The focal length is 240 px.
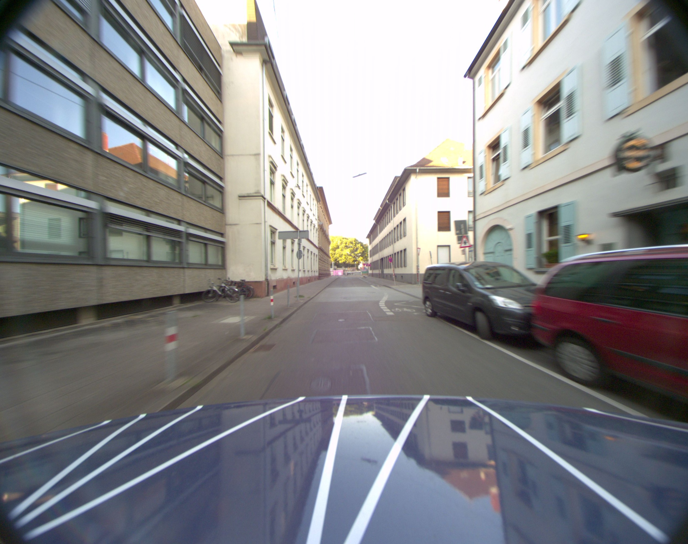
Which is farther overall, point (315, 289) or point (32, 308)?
point (315, 289)

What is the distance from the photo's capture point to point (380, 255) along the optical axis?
47837 mm

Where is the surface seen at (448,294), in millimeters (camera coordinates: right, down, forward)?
(2839, 545, 6663)

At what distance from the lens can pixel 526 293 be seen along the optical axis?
5.36m

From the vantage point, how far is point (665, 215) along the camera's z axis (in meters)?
5.24

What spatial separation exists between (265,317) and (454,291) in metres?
6.31

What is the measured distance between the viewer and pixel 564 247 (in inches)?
290

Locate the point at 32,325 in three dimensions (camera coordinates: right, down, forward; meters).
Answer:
(-7.08, 1.15, 5.48)

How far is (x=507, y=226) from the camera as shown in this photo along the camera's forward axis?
10038 mm

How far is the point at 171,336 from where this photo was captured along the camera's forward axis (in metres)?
6.12

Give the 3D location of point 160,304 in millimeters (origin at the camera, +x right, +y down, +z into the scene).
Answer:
(-7067, 1145, 9258)

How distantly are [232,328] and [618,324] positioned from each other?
7.73 metres

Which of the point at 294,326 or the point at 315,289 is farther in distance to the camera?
the point at 315,289

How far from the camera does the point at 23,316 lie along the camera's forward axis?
5049 millimetres

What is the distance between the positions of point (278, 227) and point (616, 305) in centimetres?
1695

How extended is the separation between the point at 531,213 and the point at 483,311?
609 cm

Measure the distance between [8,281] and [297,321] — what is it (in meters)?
6.45

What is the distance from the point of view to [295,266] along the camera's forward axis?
22.7 meters

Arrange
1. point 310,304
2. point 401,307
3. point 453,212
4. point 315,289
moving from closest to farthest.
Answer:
point 401,307, point 310,304, point 315,289, point 453,212

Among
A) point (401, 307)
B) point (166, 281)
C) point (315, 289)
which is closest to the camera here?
point (166, 281)

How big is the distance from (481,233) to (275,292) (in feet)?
41.2

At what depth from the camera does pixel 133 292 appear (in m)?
7.65

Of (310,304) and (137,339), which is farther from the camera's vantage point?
(310,304)
